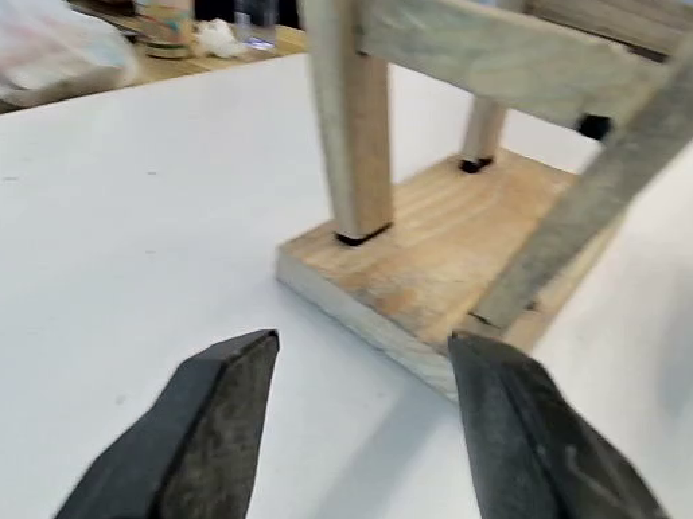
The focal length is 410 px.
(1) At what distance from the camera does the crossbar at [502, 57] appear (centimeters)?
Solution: 12.7 centimeters
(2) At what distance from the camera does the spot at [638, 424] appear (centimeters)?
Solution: 17.8 centimeters
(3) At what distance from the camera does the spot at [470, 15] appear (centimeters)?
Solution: 12.9 centimeters
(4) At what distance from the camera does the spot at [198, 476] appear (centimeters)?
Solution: 5.7 centimeters
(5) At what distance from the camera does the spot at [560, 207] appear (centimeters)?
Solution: 12.8 centimeters
